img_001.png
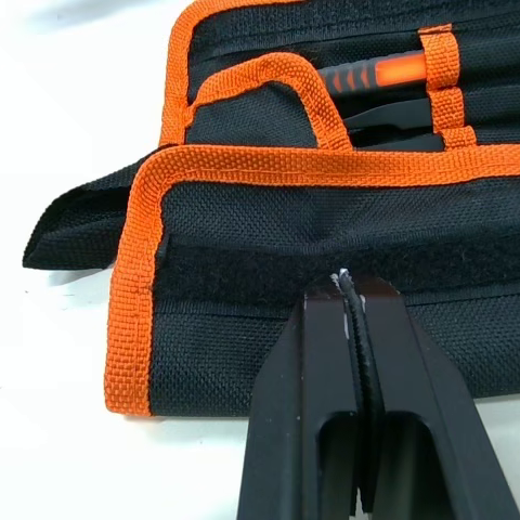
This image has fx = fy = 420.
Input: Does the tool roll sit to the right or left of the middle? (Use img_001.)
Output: right
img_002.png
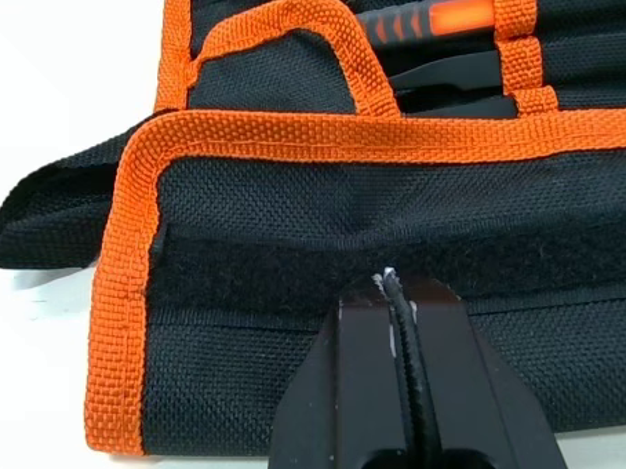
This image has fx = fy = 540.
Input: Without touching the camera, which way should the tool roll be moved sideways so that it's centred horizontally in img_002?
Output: left
